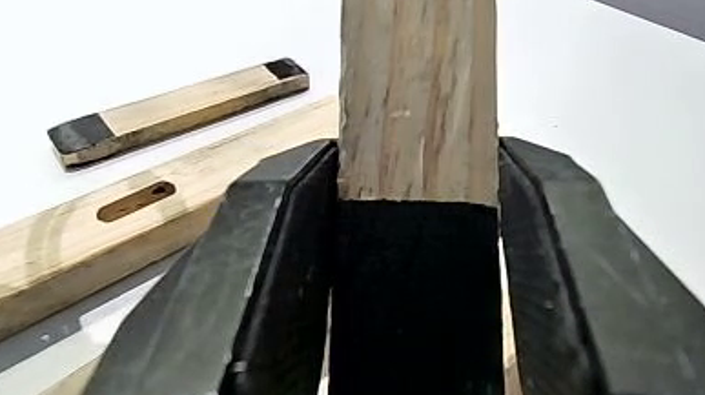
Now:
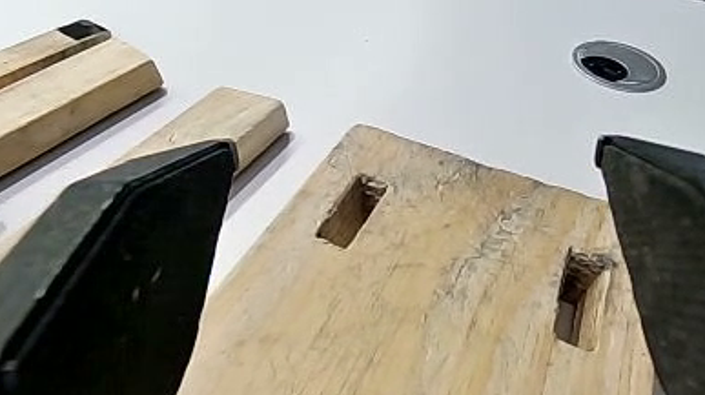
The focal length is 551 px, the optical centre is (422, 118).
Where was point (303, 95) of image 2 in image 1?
hidden
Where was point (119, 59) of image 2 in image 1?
[323, 112]
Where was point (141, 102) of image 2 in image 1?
hidden
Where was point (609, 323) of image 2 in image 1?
out of view
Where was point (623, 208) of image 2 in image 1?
on the gripper
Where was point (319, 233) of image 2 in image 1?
hidden
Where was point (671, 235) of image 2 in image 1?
on the gripper
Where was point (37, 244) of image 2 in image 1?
on the gripper
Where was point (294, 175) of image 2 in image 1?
hidden
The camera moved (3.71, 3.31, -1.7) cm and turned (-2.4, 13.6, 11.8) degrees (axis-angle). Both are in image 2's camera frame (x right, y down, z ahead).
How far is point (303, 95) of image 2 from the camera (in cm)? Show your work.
In image 1: hidden, so can't triangulate
Depth ≈ 30.5 cm
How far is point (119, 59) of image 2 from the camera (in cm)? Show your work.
In image 1: (323, 112)
Lens distortion: small
With the camera's turn undone = (323, 112) rotated by (2.4, -13.6, -11.8) degrees = (178, 124)
Disparity in y = 124 - 59 = 65 px
Pixels from centre = 124 - 118 = 6 px
Depth = (focal length × move down - pixels from centre × move ahead) / disparity = (551 × 3.31 - 6 × (-1.7)) / 65 = (1823.81 - (-10.2)) / 65 = 1834.01 / 65 = 28.2 cm
